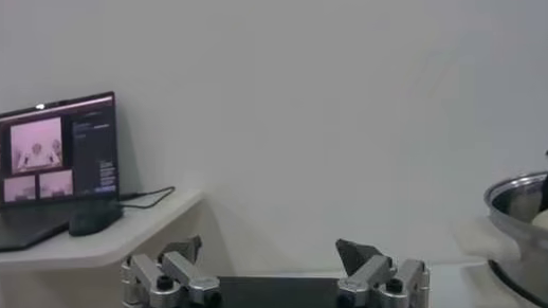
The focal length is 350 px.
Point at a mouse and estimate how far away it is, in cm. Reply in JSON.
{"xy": [93, 219], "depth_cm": 58.1}
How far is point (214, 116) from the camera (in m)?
0.777
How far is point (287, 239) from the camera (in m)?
0.766
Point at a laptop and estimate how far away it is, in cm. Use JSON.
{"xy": [56, 154], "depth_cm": 83.1}
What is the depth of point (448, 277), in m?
0.641
